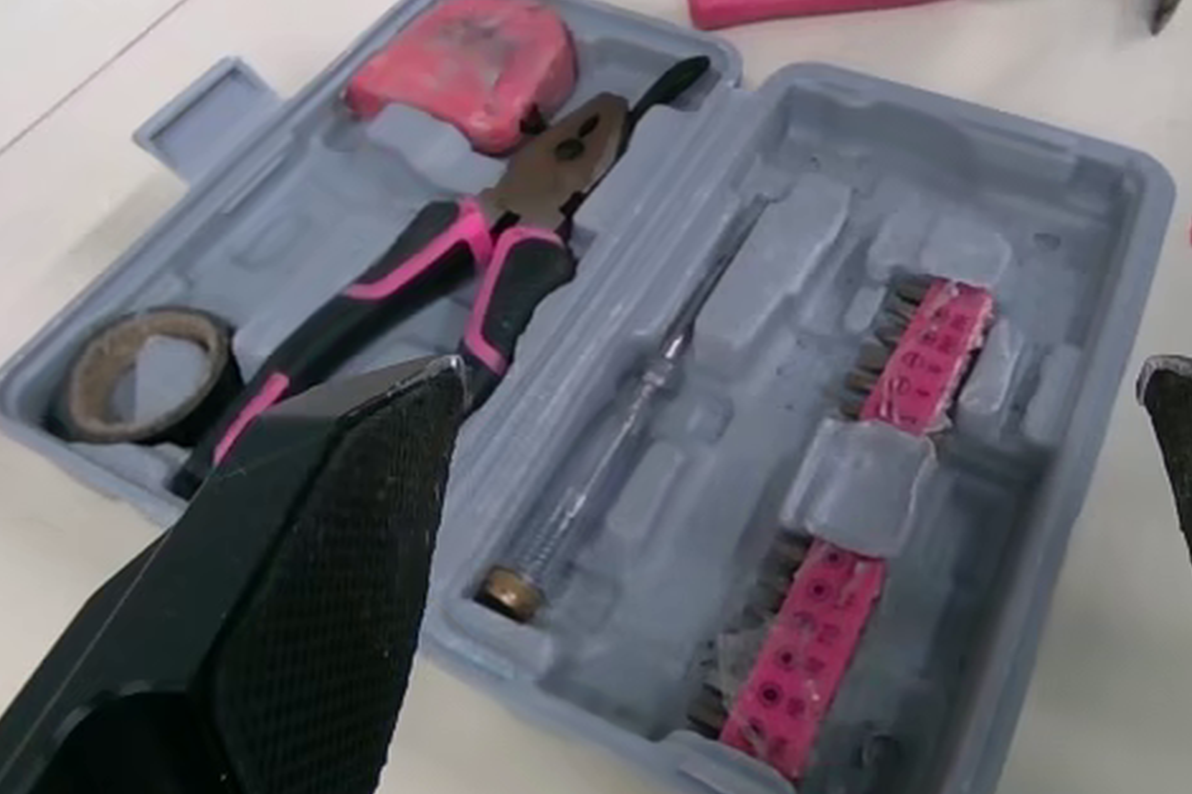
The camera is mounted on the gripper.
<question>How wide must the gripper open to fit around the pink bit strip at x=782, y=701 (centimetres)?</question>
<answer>Roughly 1.7 cm.</answer>
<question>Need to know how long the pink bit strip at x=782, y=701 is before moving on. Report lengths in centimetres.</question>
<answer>Roughly 4.4 cm.</answer>
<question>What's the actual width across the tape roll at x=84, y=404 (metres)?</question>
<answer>Roughly 0.044 m.</answer>
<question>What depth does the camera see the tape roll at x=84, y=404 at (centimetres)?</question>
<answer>Roughly 24.8 cm.</answer>
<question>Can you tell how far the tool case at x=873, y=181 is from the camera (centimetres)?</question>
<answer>Roughly 28.5 cm.</answer>
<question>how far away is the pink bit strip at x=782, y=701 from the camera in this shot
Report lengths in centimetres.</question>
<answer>Roughly 19.4 cm.</answer>
